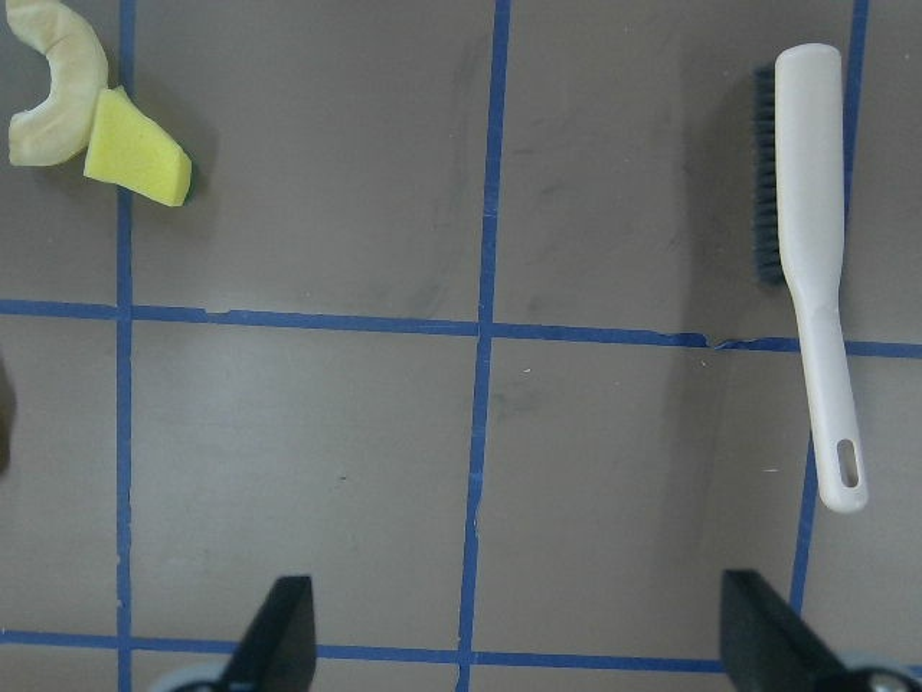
- Range to the brush at (808, 247)?
- Roughly 0.400 metres
- tell me up or down in the wrist image to point at the brush at (808, 247)
- Up
- L/R offset to the brush at (808, 247) from the tips?
- Right: 0.194 metres
